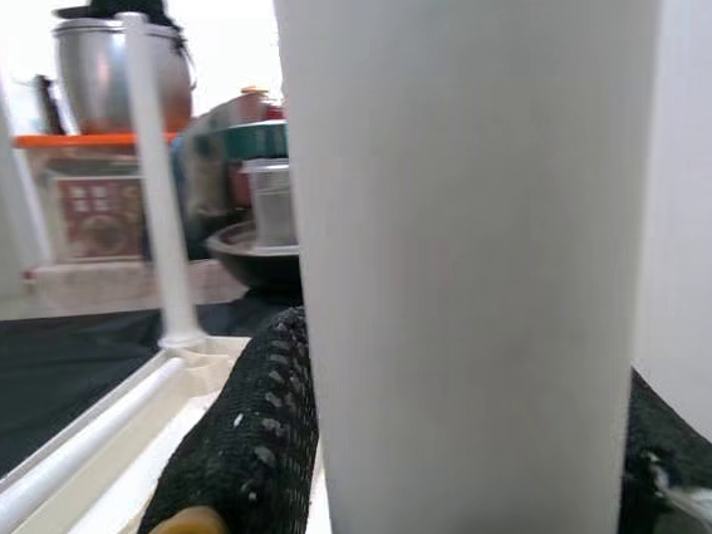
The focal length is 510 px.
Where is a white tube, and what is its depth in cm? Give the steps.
Position in the image: (470, 299)
Edge pixels: (305, 297), (636, 297)
Span in the image = 636 - 305 = 331 px
Real span ≈ 3.8 cm
Distance = focal length × real span / span in the image = 510 × 3.8 / 331 = 5.9 cm
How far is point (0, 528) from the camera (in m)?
0.336
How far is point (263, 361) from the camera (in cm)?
7.3
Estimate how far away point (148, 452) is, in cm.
45.3
